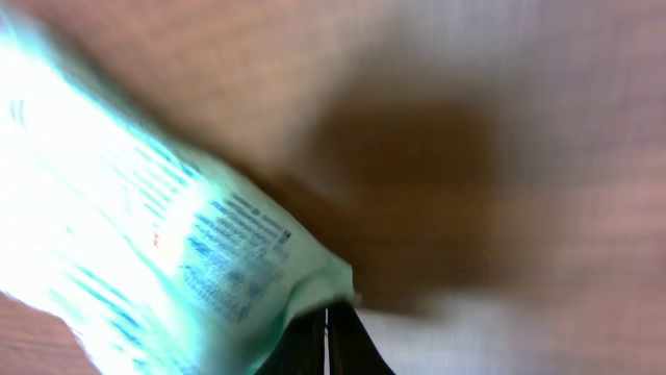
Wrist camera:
Is the point at (532, 94) more remote from the camera than the point at (56, 60)?
Answer:
no
Give me the range from the camera to the point at (530, 49). Report lengths in mm. Just the number.
Answer:
76
Now find how far the point at (56, 60) is from the point at (620, 310). Report lengths in mm. Just the number.
Answer:
175
Compute the depth of the point at (620, 310) in camera coordinates. Report lengths in mm. Just the number.
Answer:
83
Checking: how far is the point at (180, 38) from my camera right now, in mm? Just the number.
Answer:
96
From this vantage point, how far off is the point at (457, 166), in mm? Just the number.
Answer:
85
